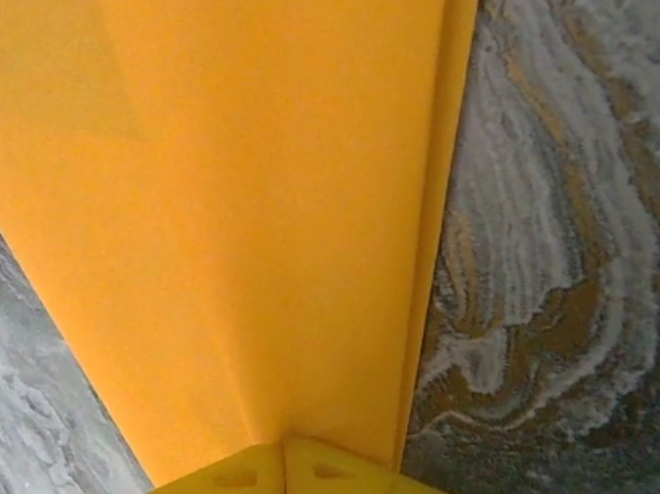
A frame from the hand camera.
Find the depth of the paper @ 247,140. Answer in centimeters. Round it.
8 cm
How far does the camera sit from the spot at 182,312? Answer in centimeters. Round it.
9 cm
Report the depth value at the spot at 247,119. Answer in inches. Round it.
3 in
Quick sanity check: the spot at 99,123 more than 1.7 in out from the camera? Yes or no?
yes
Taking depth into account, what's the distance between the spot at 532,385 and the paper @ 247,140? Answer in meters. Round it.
0.05 m
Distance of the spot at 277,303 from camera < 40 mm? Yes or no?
no
